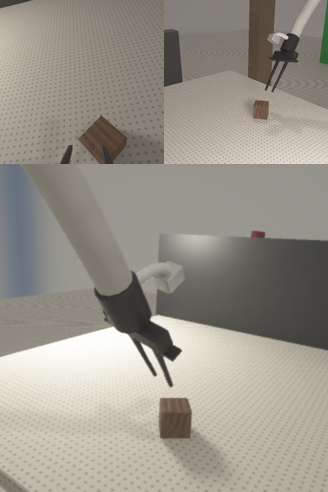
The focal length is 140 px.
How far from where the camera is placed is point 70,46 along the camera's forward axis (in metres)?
0.418

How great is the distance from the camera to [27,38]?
49.6 centimetres

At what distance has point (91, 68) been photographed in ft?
1.142

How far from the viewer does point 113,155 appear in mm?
190

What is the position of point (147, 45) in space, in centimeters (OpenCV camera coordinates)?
(16.7, -9.2, 35.2)

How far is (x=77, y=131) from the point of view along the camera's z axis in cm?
26.2

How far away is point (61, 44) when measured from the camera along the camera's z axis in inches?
17.09

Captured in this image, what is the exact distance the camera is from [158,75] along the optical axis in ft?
0.966

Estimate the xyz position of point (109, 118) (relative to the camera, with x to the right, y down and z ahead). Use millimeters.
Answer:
(53, 70, 263)

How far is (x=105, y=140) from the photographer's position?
0.640 ft

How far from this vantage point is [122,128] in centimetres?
24.8

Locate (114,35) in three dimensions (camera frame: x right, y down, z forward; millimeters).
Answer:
(95, -135, 404)
